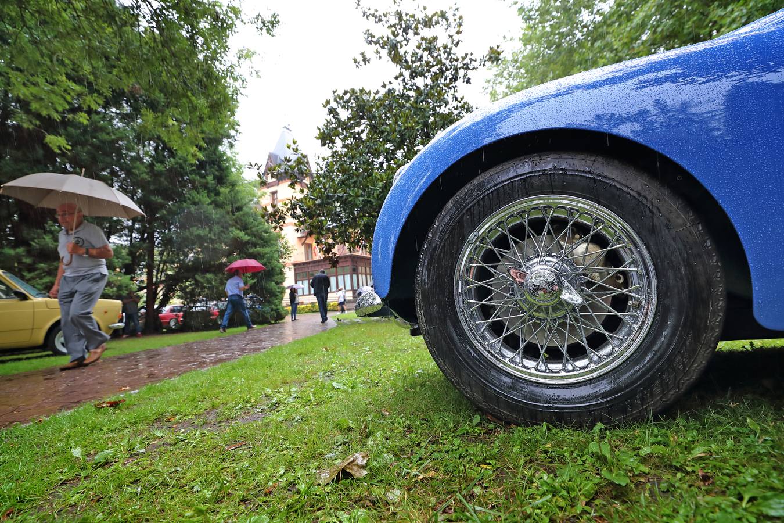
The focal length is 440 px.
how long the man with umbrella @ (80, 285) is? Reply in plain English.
At its longest, the man with umbrella @ (80, 285) measures roughly 1.81 m.

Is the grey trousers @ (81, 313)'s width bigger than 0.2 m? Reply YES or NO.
YES

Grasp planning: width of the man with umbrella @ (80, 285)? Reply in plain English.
The man with umbrella @ (80, 285) is approximately 0.59 m in width.

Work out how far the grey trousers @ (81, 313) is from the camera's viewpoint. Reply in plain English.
The range from the camera to the grey trousers @ (81, 313) is 4.85 m.

